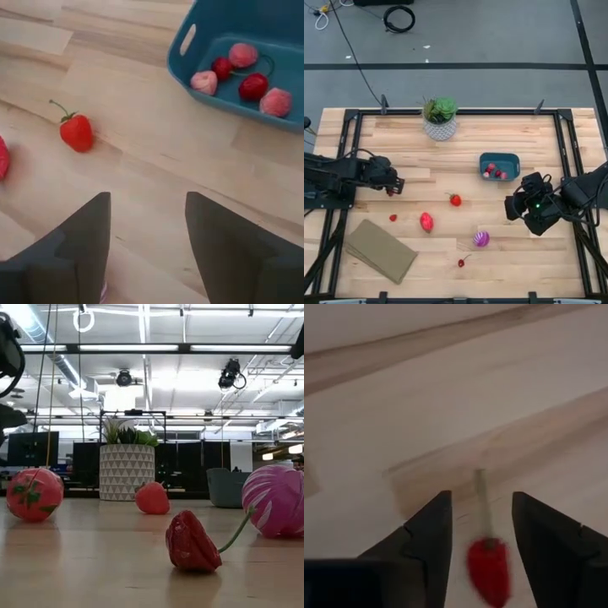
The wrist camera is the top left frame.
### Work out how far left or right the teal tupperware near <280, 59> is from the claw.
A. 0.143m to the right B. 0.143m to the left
A. 0.143m to the right

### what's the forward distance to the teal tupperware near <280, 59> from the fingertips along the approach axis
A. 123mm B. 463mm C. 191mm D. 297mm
C. 191mm

